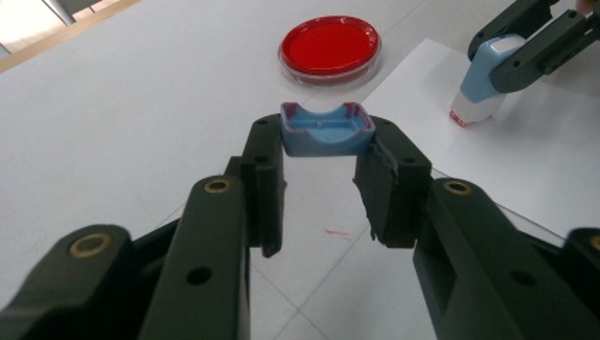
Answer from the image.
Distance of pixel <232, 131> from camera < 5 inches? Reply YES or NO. NO
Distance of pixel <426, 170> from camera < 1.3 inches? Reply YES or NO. NO
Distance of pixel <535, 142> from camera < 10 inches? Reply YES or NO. YES
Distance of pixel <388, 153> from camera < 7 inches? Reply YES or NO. YES
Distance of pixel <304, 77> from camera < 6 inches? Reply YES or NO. NO
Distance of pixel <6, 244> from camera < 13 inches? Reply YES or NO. YES
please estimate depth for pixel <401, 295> 5.4 inches
